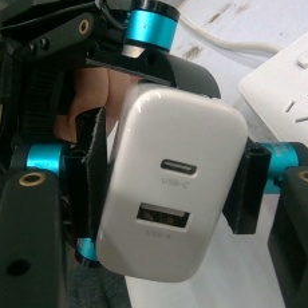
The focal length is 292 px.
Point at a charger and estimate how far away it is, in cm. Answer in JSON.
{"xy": [170, 187], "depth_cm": 8.0}
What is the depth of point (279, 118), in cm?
16.5
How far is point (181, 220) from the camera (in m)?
0.082
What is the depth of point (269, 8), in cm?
30.2
